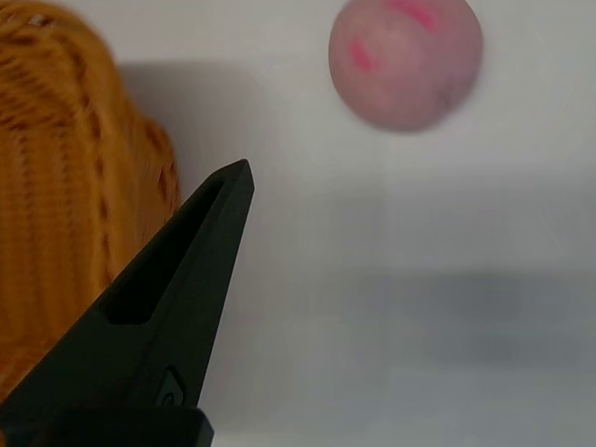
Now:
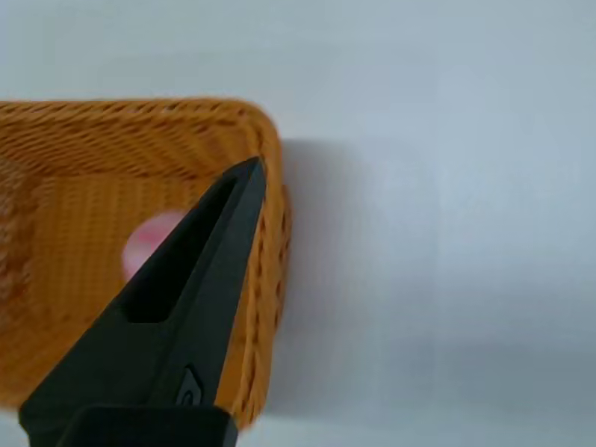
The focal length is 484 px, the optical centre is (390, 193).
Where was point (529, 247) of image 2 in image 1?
[504, 196]
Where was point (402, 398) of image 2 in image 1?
[349, 394]
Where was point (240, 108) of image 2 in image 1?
[42, 14]
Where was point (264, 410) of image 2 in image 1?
hidden
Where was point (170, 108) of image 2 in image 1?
out of view
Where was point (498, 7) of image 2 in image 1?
out of view
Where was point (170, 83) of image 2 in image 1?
out of view
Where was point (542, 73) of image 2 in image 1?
out of view
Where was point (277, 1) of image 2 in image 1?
out of view
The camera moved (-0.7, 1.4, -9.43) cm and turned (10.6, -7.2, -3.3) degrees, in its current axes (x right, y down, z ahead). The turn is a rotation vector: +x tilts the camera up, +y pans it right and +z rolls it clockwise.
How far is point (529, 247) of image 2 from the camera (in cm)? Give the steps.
Same point in image 1: (504, 196)
Lens distortion: small
Without the rotation = (504, 196) rotated by (-10.6, 7.2, 3.3) degrees = (571, 298)
Parallax in y = 298 − 247 = 51 px
Pixels from centre = 298 − 193 = 105 px
Depth = (focal length × move down − pixels from centre × move ahead) ÷ parallax = (484 × 1.4 − 105 × (-9.43)) ÷ 51 = (677.6 − (-990.15)) ÷ 51 = 1667.75 ÷ 51 = 32.7 cm
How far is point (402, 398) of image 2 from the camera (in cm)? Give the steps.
Same point in image 1: (349, 394)
Lens distortion: small
Without the rotation = (349, 394) rotated by (-10.6, 7.2, 3.3) degrees = (394, 507)
Parallax in y = 507 − 398 = 109 px
Pixels from centre = 507 − 193 = 314 px
Depth = (focal length × move down − pixels from centre × move ahead) ÷ parallax = (484 × 1.4 − 314 × (-9.43)) ÷ 109 = (677.6 − (-2961.02)) ÷ 109 = 3638.62 ÷ 109 = 33.4 cm
